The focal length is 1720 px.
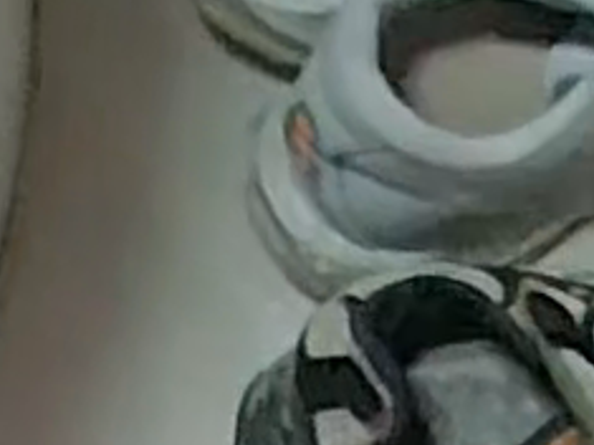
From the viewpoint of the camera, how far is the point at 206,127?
56.1cm

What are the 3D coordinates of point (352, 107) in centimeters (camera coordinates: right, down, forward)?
(1.5, -3.0, 45.9)

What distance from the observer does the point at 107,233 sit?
0.564 metres

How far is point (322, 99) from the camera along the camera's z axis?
1.547ft

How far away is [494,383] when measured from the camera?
522mm

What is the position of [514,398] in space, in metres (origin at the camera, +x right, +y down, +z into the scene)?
(0.066, 0.053, 0.517)

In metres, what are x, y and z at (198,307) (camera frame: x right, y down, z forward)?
(-0.031, 0.027, 0.547)

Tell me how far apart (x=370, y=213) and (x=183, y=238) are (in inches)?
3.15

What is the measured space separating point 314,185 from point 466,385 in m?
0.079

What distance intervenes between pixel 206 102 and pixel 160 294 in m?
0.064

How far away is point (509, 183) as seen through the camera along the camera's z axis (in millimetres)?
481

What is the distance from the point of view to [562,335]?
0.439 m

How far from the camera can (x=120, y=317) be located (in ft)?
1.823

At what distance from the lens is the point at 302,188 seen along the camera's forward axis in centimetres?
50.5

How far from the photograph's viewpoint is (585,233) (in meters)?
0.547
